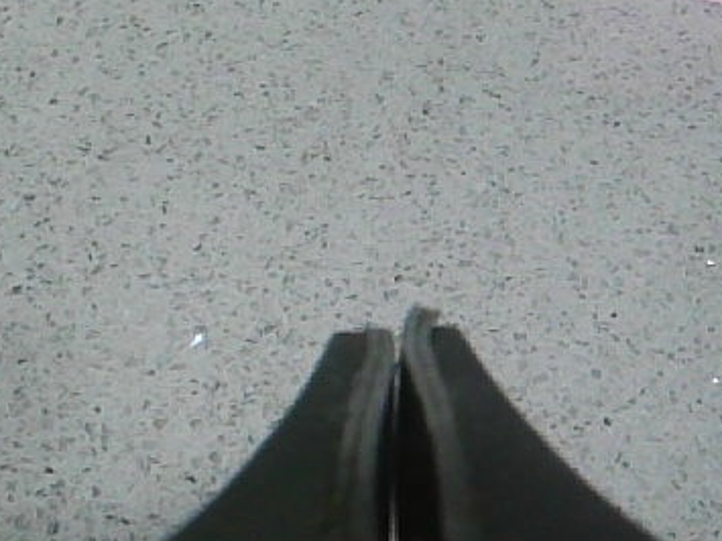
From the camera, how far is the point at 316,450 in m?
0.090

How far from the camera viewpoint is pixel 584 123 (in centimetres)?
32.1

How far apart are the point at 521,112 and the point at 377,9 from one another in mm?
64

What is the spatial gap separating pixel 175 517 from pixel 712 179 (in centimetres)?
19.0

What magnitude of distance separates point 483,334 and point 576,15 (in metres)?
0.134

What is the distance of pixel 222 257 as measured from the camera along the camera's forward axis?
11.20 inches

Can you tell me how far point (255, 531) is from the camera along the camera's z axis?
0.077 m

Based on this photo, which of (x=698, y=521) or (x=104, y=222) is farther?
(x=104, y=222)

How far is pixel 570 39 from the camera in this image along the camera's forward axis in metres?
0.340

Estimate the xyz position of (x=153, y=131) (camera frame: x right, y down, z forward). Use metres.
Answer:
(-0.063, -0.043, 0.304)

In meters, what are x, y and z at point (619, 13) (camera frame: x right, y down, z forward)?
(0.093, -0.092, 0.349)

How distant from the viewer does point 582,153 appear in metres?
0.314

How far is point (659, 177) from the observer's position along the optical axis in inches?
12.31

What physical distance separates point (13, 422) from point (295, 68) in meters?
0.137

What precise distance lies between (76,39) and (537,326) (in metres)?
0.172

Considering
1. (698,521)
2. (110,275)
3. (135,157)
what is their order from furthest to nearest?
1. (135,157)
2. (110,275)
3. (698,521)

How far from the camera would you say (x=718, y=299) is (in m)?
0.292

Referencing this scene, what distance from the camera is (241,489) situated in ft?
0.274

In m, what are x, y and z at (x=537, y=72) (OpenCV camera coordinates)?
(0.060, -0.067, 0.331)

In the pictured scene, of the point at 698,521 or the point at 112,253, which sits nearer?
the point at 698,521

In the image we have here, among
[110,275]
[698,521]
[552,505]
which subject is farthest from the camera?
[110,275]

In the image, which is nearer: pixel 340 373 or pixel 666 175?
pixel 340 373

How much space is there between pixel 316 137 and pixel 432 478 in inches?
8.90
